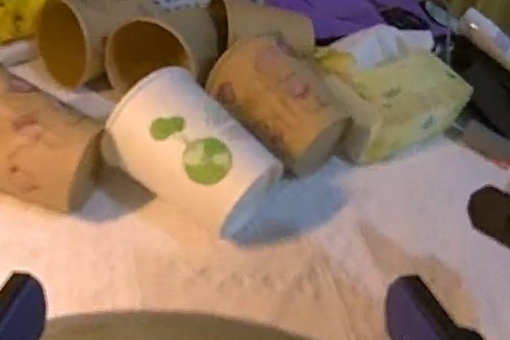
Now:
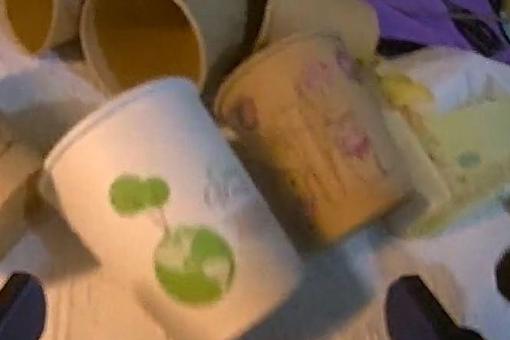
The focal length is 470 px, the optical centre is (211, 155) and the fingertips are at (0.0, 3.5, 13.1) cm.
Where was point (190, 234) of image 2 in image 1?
[202, 142]
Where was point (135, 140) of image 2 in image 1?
[159, 100]
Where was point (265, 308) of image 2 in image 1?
[255, 178]
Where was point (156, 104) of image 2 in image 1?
[168, 80]
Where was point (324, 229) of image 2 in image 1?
[291, 148]
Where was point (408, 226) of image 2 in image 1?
[360, 151]
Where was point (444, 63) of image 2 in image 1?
[360, 35]
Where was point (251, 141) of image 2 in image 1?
[234, 108]
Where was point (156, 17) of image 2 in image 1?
[157, 50]
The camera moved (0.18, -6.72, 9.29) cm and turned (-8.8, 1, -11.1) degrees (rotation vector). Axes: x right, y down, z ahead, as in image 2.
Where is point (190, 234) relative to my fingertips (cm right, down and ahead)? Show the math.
Match in image 1: (202, 142)
Lens distortion: small
Corrected for the turn = (202, 142) rotated by (8.8, -1, 11.1) degrees = (203, 67)
Disparity in y = 67 - 234 = -167 px
Pixels from centre = 67 - 155 = -88 px
Depth = (focal length * move down - pixels from centre * move ahead) / disparity = (470 * (-6.72) - (-88) * 9.29) / (-167) = (-3158.4 - (-817.52)) / (-167) = -2340.88 / (-167) = 14.0 cm
Right of the camera = (x - centre x) * depth / focal length = (190 - 211) * 14.0 / 470 = -0.6 cm
Down from the camera = (y - centre y) * depth / focal length = (234 - 155) * 14.0 / 470 = 2.4 cm
From the fingertips = (right, down, depth) - fingertips = (-0.6, 2.4, 14.0) - (0.0, 3.5, 13.1) = (-0.6, -1.1, 0.9) cm
Between the fingers? maybe
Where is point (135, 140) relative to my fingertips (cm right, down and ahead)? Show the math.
Match in image 1: (159, 100)
Lens distortion: small
Corrected for the turn = (159, 100) rotated by (8.8, -1, 11.1) degrees = (168, 15)
Disparity in y = 15 - 140 = -125 px
Pixels from centre = 15 - 155 = -140 px
Depth = (focal length * move down - pixels from centre * move ahead) / disparity = (470 * (-6.72) - (-140) * 9.29) / (-125) = (-3158.4 - (-1300.6)) / (-125) = -1857.8 / (-125) = 14.9 cm
Right of the camera = (x - centre x) * depth / focal length = (135 - 211) * 14.9 / 470 = -2.4 cm
Down from the camera = (y - centre y) * depth / focal length = (140 - 155) * 14.9 / 470 = -0.5 cm
From the fingertips = (right, down, depth) - fingertips = (-2.4, -0.5, 14.9) - (0.0, 3.5, 13.1) = (-2.4, -4.0, 1.8) cm
Between the fingers? no
